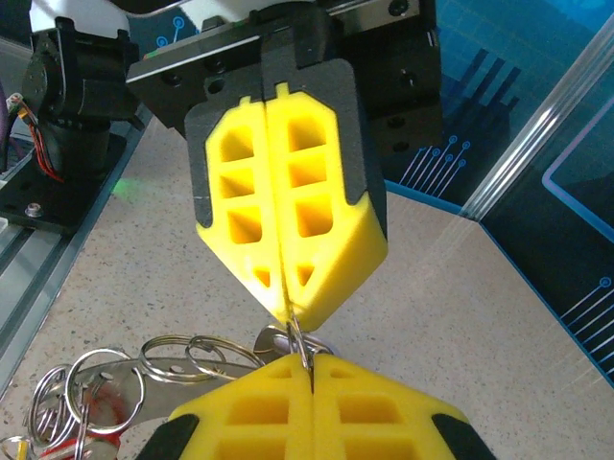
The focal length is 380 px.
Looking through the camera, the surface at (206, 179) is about 0.11 m away.
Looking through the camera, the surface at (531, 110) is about 0.78 m away.
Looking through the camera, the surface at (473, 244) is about 0.74 m away.
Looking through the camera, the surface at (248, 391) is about 0.07 m away.
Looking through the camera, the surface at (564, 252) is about 0.69 m away.
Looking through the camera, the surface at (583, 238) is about 0.67 m away.
